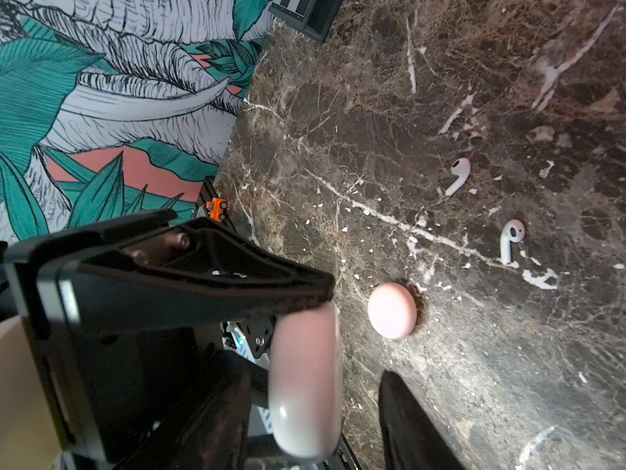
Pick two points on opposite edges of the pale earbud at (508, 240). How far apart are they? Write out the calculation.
Real span: about 3.0 cm
Edges: (500, 258), (519, 221)
Span in pixels = sqrt((519 - 500)^2 + (258 - 221)^2) = 42 px
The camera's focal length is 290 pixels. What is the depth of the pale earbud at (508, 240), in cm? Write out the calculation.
Distance = focal length * real span / span in pixels = 290 * 3.0 / 42 = 20.7 cm
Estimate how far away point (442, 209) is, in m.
0.264
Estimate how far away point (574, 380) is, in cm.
18.9
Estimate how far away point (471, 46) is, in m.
0.260
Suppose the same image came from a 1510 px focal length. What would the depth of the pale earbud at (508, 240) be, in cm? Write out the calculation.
Distance = focal length * real span / span in pixels = 1510 * 3.0 / 42 = 107.9 cm
